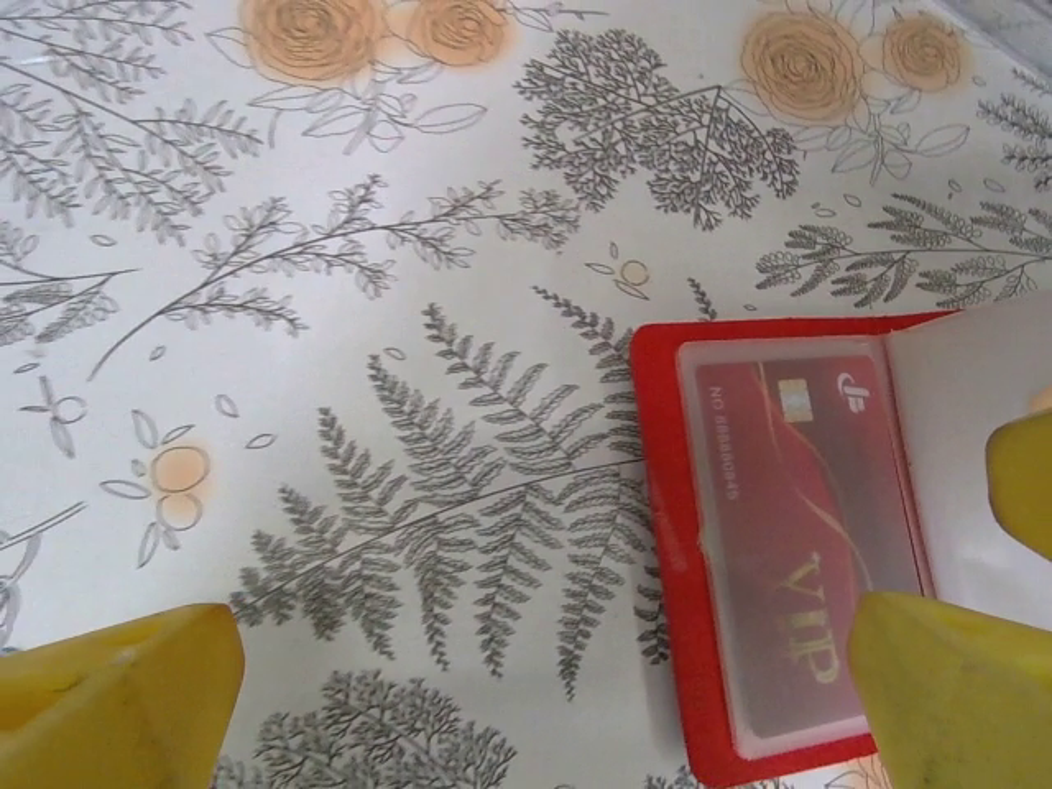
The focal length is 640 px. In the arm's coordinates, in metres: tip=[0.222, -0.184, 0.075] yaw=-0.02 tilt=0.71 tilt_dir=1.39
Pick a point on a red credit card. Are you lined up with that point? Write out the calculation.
Red credit card: at (806, 510)
Where the gripper would land if lowered straight down: (506, 601)
Gap right in the picture ≈ 0.073 m
Gap up in the picture ≈ 0.020 m
Picture right, in the arm's axes = (cos(yaw), sin(yaw)) = (cos(-0.02), sin(-0.02)) = (1.000, -0.020)
Picture up, in the arm's axes = (-sin(yaw), cos(yaw)) = (0.020, 1.000)
Move = gap right · picture right + gap up · picture up = 0.073 · (1.000, -0.020) + 0.020 · (0.020, 1.000) = (0.073, 0.019) m
Target = tip + move = (0.222, -0.184) + (0.073, 0.019) = (0.295, -0.165) m
Distance to move = √(0.073² + 0.019²) = 0.075 m
Lined up (within 0.02 m)? 0.075 ≥ 0.02, so no
